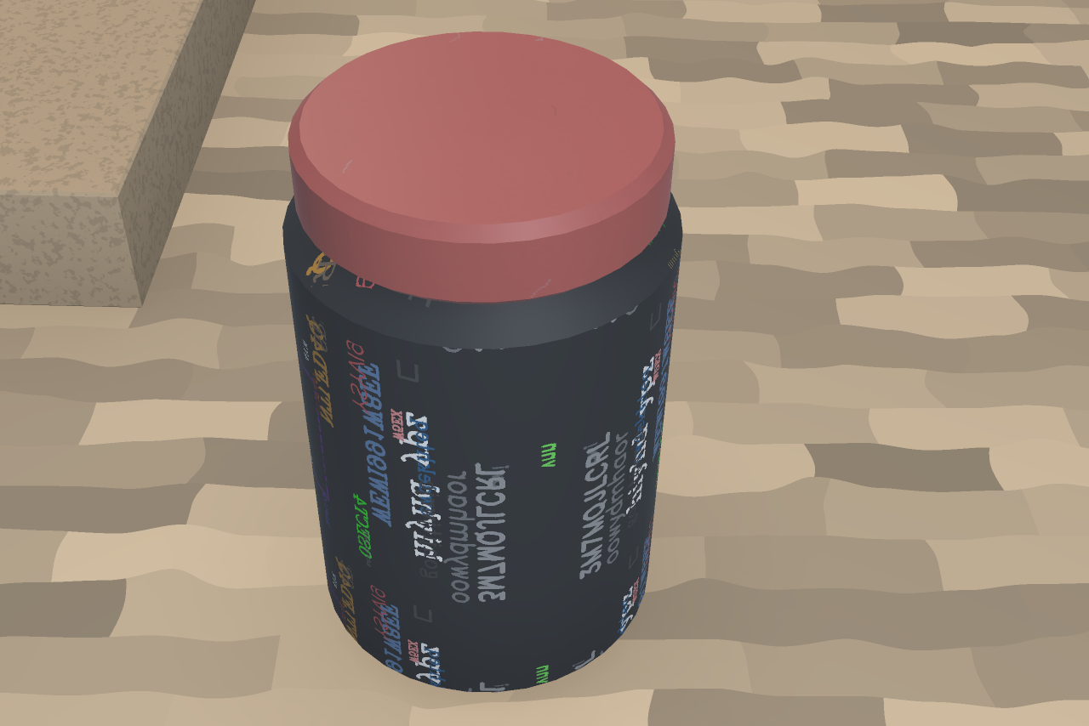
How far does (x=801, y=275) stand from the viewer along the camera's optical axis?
0.383m

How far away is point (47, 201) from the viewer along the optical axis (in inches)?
13.56

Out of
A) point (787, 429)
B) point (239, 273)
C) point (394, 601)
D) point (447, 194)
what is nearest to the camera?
point (447, 194)

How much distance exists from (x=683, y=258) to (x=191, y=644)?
0.174 m

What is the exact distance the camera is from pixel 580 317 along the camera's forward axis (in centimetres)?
21.7

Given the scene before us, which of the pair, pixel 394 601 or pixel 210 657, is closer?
pixel 394 601

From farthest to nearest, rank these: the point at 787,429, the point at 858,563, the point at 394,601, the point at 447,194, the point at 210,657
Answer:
the point at 787,429, the point at 858,563, the point at 210,657, the point at 394,601, the point at 447,194

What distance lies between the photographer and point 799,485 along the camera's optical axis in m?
0.323

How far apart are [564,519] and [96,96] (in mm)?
209

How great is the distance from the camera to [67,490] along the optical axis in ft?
1.042

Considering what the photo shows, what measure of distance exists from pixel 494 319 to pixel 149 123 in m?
0.192

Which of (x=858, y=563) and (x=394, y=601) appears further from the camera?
(x=858, y=563)

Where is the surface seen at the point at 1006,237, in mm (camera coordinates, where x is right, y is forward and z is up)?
(132, 398, 36)

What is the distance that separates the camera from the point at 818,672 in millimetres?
283

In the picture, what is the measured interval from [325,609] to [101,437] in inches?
3.06

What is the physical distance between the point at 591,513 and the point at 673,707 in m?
0.054

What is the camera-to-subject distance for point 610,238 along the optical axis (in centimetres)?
21.2

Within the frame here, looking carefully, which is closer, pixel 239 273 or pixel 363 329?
pixel 363 329

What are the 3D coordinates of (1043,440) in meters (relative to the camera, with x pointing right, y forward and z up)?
(0.120, 0.336, -0.019)

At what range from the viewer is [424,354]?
21.5cm

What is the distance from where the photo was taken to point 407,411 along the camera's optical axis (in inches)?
8.84

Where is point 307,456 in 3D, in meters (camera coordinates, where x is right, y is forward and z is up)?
(-0.056, 0.327, -0.022)

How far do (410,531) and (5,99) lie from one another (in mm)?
205
